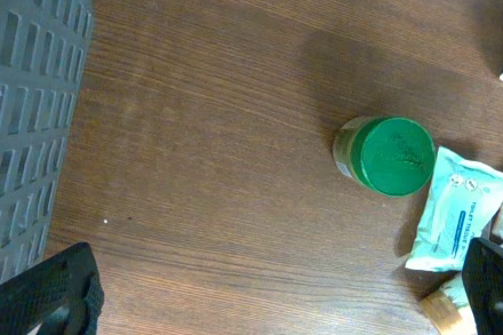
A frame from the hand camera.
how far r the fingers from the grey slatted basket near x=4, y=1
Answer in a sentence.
The grey slatted basket near x=4, y=1 sits 18.4 centimetres from the gripper's fingertips.
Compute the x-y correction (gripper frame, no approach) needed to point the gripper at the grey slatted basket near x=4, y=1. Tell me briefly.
It's 13.5 centimetres to the left and 5.0 centimetres up.
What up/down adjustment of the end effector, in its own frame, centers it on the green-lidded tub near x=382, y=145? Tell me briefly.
The gripper should go 7.0 centimetres down.
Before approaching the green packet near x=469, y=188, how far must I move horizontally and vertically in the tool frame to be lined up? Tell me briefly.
You'd move 18.9 centimetres to the right and 14.7 centimetres down.
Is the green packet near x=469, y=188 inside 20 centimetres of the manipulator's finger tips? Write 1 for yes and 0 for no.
0
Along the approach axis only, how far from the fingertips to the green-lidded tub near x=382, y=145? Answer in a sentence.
Moving straight along its axis, the tool tip reaches the level of the green-lidded tub near x=382, y=145 after 19.1 centimetres.
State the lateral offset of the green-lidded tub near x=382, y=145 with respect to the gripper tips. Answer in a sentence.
The lateral offset of the green-lidded tub near x=382, y=145 from the gripper fingertips is 7.9 centimetres to the right.
